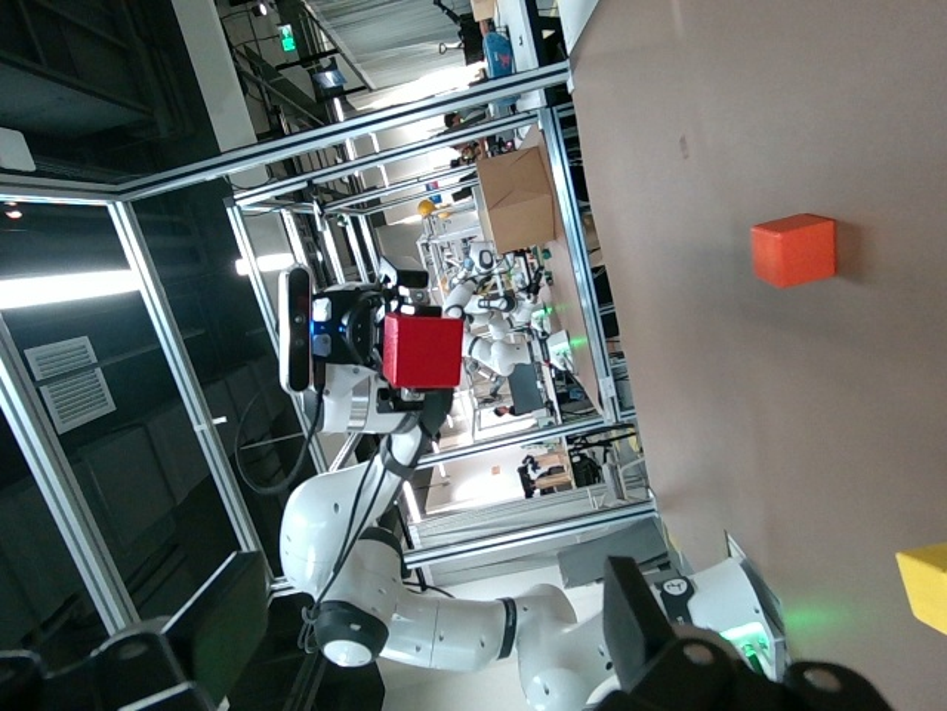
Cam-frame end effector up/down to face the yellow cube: down
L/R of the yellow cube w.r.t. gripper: right
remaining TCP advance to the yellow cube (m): 0.215
